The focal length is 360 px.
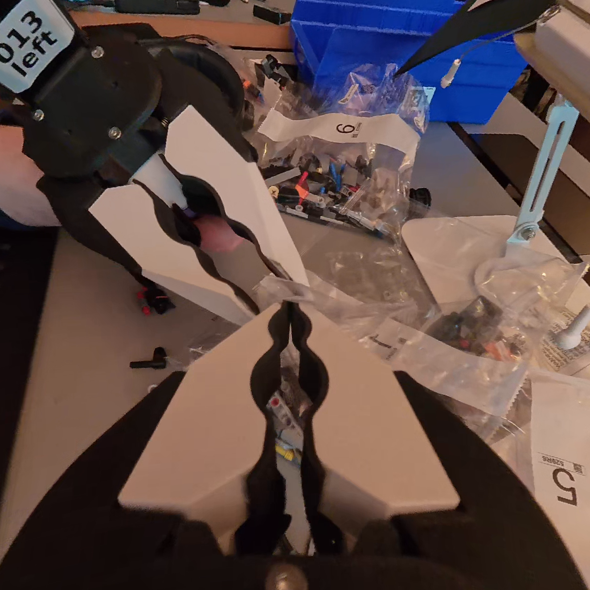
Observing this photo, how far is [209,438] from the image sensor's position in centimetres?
7.2

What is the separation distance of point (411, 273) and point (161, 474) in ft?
1.034

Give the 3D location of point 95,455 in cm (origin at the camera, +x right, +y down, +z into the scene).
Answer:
(-4.0, 3.2, 6.8)

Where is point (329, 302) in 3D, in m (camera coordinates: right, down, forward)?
(0.028, 0.009, 0.297)

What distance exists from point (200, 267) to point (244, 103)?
35.2cm

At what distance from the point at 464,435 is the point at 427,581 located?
1.39 inches

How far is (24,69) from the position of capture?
0.167 metres

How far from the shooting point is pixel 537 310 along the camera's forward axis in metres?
0.293

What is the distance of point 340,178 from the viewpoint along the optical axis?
1.304 ft

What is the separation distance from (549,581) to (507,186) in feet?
1.722

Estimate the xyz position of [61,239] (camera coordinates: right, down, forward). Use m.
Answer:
(-0.209, -0.047, 0.329)

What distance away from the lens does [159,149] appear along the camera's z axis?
186 millimetres

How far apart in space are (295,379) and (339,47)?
0.420 metres

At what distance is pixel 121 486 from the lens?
0.062 metres

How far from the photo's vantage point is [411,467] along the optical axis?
6.7cm

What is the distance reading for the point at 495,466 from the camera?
0.221 ft

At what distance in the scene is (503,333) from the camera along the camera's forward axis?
0.283 m
